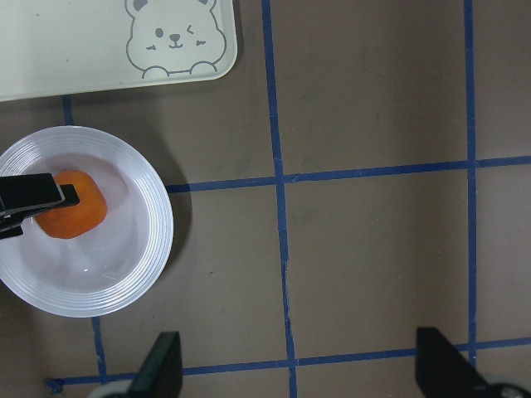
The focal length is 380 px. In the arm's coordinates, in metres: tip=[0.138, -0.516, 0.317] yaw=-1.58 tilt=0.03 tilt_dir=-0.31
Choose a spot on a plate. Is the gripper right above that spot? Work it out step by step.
Plate: pixel (91, 274)
Spot straight below the gripper: (275, 228)
Offset right in the image: about -0.228 m
Offset up in the image: about -0.049 m
Image right, in the arm's axes = (cos(yaw), sin(yaw)) = (cos(-1.58), sin(-1.58)) = (-0.009, -1.000)
Image up, in the arm's axes = (-sin(yaw), cos(yaw)) = (1.000, -0.009)
Move = offset right * image right + offset up * image up = -0.228 * (-0.009, -1.000) + (-0.049) * (1.000, -0.009) = (-0.047, 0.228) m
New position = tip + move = (0.138, -0.516) + (-0.047, 0.228) = (0.091, -0.288) m
Distance to move = sqrt((-0.047)^2 + 0.228^2) = 0.233 m
Lined up (within 0.02 m)? 0.233 >= 0.02, so no
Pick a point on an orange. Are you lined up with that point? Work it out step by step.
Orange: pixel (65, 223)
Spot straight below the gripper: (275, 228)
Offset right in the image: about -0.222 m
Offset up in the image: about 0.022 m
Image right, in the arm's axes = (cos(yaw), sin(yaw)) = (cos(-1.58), sin(-1.58)) = (-0.009, -1.000)
Image up, in the arm's axes = (-sin(yaw), cos(yaw)) = (1.000, -0.009)
Move = offset right * image right + offset up * image up = -0.222 * (-0.009, -1.000) + 0.022 * (1.000, -0.009) = (0.024, 0.222) m
New position = tip + move = (0.138, -0.516) + (0.024, 0.222) = (0.162, -0.294) m
Distance to move = sqrt(0.024^2 + 0.222^2) = 0.223 m
Lined up (within 0.02 m)? 0.223 >= 0.02, so no
